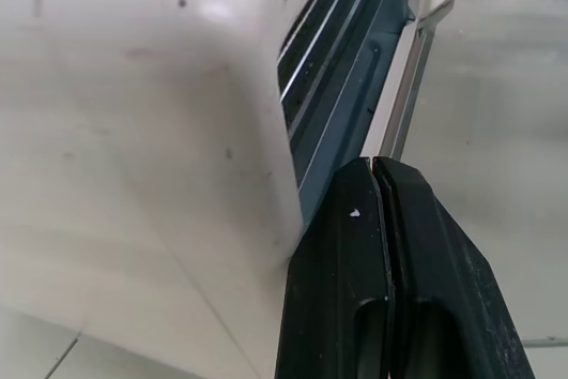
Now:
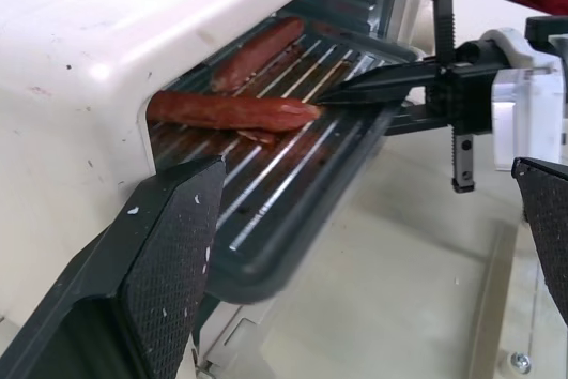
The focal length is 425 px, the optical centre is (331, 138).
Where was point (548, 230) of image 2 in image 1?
on the gripper
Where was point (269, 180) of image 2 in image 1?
moved
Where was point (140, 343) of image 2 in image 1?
on the gripper
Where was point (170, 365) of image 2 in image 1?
on the gripper
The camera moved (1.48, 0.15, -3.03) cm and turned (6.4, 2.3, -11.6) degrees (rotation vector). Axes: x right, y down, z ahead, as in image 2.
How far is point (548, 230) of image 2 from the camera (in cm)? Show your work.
In image 1: it moves with the camera, so can't triangulate
Estimated depth ≈ 8.8 cm
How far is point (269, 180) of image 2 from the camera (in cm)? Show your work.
In image 1: it moved, so can't triangulate
Estimated depth ≈ 19.7 cm
